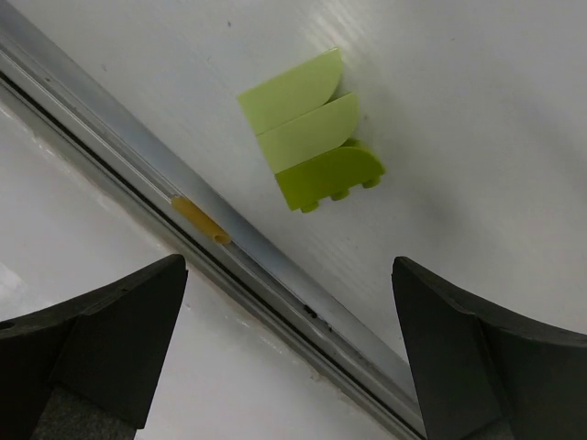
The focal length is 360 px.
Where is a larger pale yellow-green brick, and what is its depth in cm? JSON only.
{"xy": [312, 133], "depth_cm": 15.7}
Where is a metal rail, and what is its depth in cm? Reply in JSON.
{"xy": [275, 283], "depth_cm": 22.3}
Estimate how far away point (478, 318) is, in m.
0.082
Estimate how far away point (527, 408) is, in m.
0.062
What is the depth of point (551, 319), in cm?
21.0
